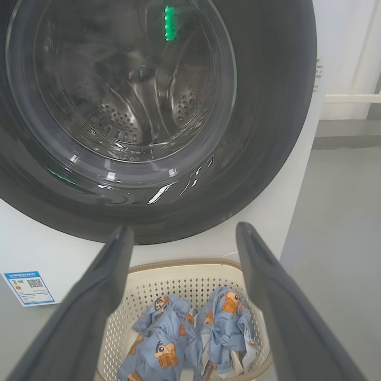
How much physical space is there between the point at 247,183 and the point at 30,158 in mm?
317

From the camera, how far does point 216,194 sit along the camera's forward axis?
0.418 metres

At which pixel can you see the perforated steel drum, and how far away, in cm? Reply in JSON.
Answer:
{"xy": [117, 119], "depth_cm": 41.3}

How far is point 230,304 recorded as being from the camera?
18.45 inches

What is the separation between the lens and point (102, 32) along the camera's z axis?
0.334 meters

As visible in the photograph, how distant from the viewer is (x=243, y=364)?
0.438 meters

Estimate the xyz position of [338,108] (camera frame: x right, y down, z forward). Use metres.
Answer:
(0.801, -0.444, 1.419)

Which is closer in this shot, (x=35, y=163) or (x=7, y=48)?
(x=7, y=48)

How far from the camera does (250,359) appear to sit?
42.9cm

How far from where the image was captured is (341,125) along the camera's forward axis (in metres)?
1.364

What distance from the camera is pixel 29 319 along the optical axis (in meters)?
0.562

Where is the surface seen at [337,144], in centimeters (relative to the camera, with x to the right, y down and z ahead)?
(72.4, -22.8, 129.5)

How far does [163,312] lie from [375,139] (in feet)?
4.470

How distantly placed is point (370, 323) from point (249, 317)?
311mm

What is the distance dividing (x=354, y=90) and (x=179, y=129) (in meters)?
1.258

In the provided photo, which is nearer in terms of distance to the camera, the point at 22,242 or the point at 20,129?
the point at 20,129

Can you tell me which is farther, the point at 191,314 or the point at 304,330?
the point at 191,314

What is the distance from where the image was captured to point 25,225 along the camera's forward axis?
1.464 feet
